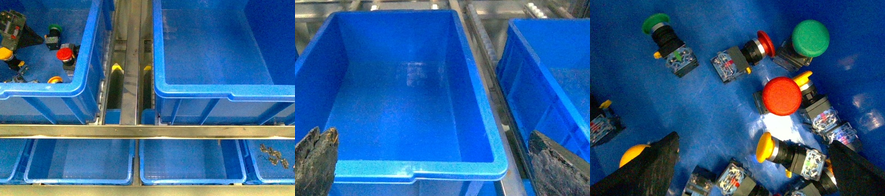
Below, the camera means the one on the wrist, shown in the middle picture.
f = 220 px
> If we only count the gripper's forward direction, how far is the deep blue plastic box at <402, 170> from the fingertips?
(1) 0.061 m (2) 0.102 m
(2) 0.102 m
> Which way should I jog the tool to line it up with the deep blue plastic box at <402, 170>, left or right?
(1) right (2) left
(2) left
